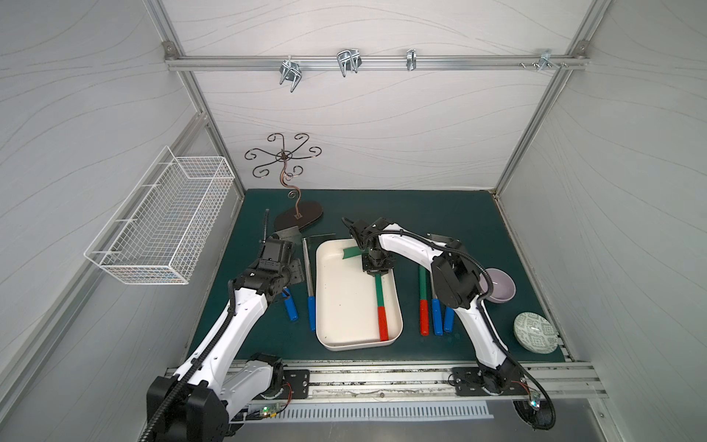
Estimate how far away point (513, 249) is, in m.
1.06
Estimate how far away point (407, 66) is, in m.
0.80
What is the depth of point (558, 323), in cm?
91.3
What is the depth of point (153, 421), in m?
0.35
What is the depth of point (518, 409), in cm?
71.3
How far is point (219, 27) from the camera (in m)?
0.78
